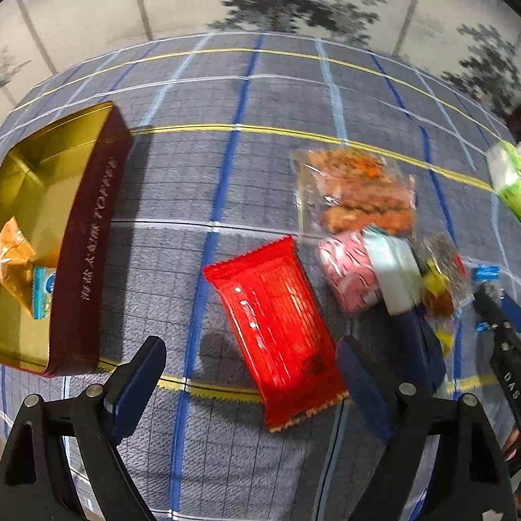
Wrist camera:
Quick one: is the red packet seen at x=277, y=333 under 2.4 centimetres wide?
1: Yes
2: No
2
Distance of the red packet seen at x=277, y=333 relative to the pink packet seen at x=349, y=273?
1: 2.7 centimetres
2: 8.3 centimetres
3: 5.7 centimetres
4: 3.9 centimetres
3
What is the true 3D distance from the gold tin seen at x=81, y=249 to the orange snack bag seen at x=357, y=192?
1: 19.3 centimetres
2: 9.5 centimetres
1
